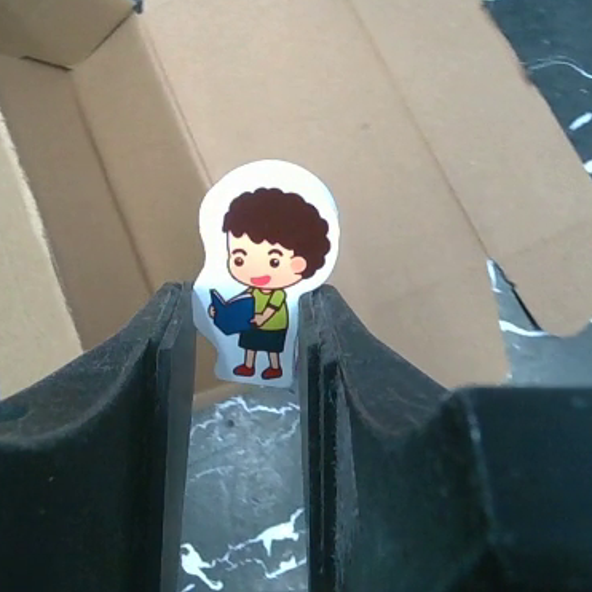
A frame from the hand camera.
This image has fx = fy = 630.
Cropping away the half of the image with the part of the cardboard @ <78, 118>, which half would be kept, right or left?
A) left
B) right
B)
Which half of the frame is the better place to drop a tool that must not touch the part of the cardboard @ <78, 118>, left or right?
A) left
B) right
B)
